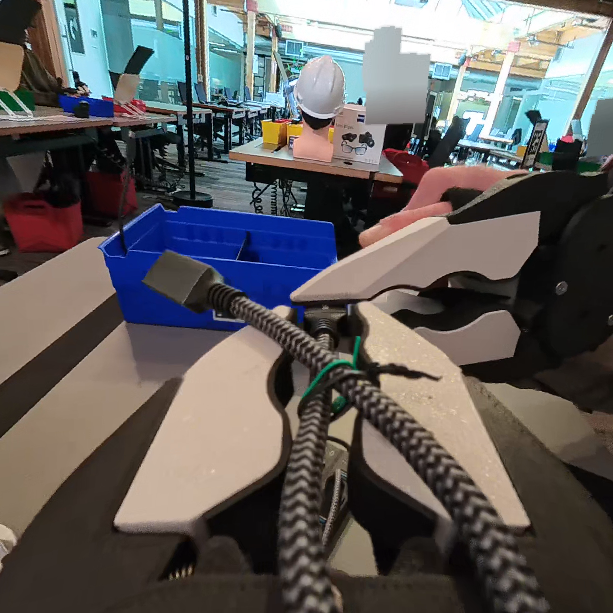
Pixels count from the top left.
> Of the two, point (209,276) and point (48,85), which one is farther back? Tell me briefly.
Between point (209,276) and point (48,85), the object deeper in the scene is point (48,85).
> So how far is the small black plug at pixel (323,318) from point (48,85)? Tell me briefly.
The straight-line distance between the small black plug at pixel (323,318) and point (48,85) is 396.9 centimetres.
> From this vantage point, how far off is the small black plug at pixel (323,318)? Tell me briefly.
Measured from the camera, the small black plug at pixel (323,318) is 13.7 centimetres away.
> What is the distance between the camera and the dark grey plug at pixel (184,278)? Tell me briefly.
From the lens, the dark grey plug at pixel (184,278) is about 12.8 centimetres away.
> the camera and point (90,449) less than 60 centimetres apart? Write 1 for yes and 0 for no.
1
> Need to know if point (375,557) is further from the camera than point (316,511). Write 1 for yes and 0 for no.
1
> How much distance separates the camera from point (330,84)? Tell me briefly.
The distance from the camera to point (330,84) is 160.3 centimetres.
